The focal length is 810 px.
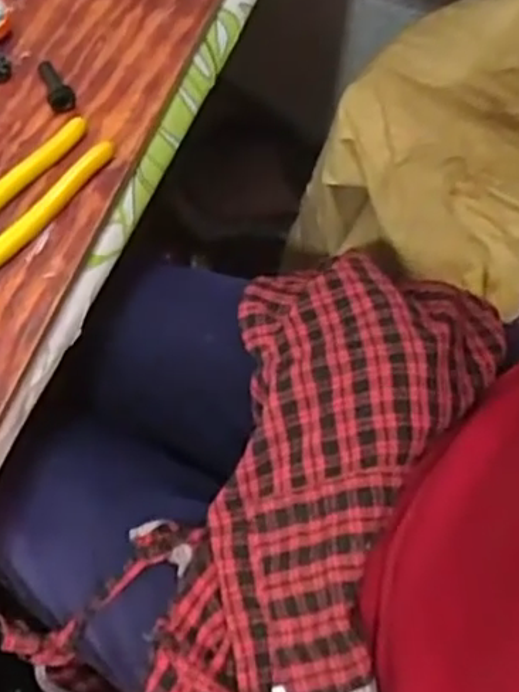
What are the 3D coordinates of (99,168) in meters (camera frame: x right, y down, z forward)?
(-0.099, -0.111, 0.482)

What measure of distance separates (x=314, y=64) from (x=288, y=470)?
830 millimetres

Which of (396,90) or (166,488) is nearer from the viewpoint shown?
(166,488)

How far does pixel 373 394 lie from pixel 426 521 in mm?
73

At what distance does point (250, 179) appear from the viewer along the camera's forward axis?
126.3 centimetres

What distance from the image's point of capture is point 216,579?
0.52 metres

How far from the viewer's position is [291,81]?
1190mm

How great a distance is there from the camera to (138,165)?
0.51m

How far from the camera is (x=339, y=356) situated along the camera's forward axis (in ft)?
1.66

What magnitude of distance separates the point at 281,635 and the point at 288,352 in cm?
16.5

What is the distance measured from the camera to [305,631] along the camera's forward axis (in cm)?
47.2

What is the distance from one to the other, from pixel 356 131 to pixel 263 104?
52.5 centimetres

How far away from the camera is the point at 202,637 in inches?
20.04

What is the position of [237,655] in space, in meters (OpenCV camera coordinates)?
(-0.015, 0.172, 0.493)

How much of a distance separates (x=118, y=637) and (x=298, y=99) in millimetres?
911

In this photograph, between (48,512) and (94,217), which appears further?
(48,512)

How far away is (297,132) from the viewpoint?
51.51 inches

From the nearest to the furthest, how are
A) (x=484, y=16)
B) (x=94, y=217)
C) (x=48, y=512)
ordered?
1. (x=94, y=217)
2. (x=48, y=512)
3. (x=484, y=16)

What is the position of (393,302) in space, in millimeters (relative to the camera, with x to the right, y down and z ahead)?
(85, -31, 536)

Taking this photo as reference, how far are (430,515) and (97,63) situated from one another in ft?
1.11

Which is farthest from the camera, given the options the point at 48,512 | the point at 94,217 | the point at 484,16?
the point at 484,16

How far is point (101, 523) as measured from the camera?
1.823ft
